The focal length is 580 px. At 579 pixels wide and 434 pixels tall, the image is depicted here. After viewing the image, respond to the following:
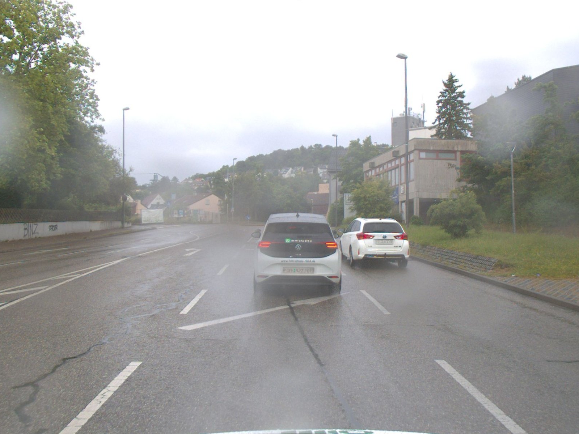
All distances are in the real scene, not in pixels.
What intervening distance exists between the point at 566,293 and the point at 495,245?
233 inches

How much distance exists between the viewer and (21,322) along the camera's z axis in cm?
833

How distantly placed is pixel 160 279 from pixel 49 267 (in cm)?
518

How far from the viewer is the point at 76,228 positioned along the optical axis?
1614 inches

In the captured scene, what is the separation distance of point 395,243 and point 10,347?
1185 centimetres

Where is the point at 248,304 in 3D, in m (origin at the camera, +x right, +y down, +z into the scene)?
(-0.72, 1.48, 10.39)

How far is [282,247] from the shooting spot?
10864mm

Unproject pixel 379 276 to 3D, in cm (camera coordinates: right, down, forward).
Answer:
(259, 163, 1672)

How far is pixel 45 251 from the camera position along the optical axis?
25.0 meters

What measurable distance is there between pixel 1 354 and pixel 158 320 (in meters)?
2.45

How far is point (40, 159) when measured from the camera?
32895 mm

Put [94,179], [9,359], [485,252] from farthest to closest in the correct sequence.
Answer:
1. [94,179]
2. [485,252]
3. [9,359]

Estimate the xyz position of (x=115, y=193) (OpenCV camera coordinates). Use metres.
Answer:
(-15.20, -1.99, 51.33)

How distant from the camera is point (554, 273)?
46.1 feet

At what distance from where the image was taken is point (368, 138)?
69.9 meters

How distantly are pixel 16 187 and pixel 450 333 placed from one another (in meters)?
39.7

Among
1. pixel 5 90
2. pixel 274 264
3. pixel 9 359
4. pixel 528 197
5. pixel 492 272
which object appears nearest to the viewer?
pixel 9 359

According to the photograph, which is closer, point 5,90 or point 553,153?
point 5,90

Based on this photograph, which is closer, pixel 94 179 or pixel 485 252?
pixel 485 252

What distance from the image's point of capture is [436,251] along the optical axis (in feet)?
67.4

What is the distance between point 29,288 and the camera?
487 inches

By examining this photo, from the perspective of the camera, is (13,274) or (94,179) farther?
(94,179)

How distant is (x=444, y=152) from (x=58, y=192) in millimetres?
31304
